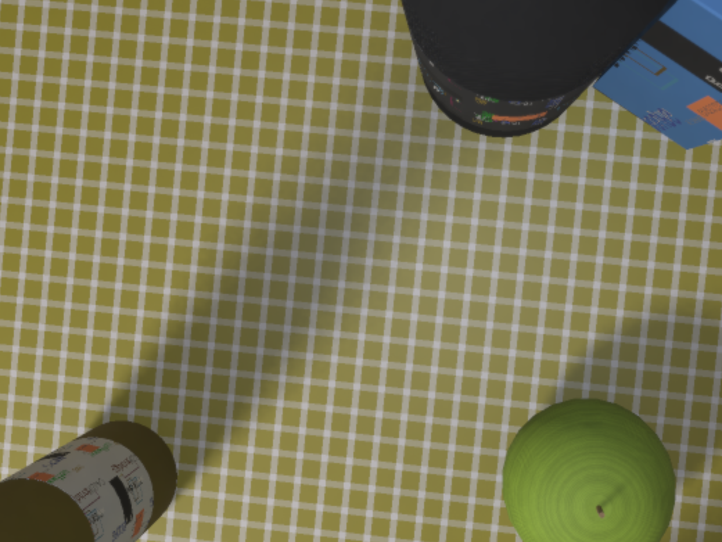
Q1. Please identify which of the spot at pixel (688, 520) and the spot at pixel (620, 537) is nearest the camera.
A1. spot at pixel (620, 537)

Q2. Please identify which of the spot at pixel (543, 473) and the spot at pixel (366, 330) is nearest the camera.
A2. spot at pixel (543, 473)

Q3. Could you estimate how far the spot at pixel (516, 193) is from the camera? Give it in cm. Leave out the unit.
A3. 49.8

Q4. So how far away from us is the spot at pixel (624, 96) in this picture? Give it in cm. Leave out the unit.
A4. 46.3

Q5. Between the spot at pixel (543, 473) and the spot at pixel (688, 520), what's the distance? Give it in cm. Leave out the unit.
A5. 11.3

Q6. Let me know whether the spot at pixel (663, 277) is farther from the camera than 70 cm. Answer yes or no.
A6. No.

